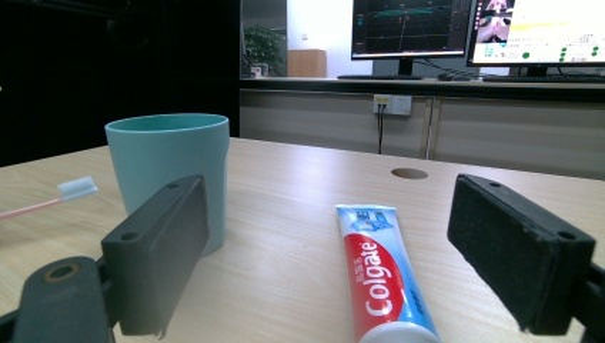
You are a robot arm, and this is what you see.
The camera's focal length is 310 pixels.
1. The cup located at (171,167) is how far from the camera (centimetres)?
Estimated at 20.1 centimetres.
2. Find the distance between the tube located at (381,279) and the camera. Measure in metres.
About 0.159 metres from the camera.
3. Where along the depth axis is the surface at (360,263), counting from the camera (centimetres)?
Roughly 18.3 centimetres.
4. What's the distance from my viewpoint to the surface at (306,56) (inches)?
Depth: 104.0 inches.
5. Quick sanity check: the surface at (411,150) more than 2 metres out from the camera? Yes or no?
No.
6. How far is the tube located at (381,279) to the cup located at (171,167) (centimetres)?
14.4 centimetres
